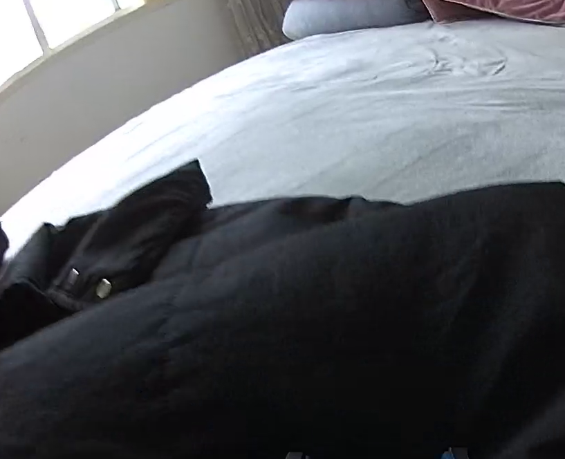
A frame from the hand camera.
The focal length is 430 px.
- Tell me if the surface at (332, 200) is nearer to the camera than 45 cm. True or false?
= True
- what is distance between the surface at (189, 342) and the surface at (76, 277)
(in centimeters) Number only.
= 17.6
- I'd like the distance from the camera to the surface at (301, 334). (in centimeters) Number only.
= 12.9
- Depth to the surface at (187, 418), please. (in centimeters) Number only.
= 12.4
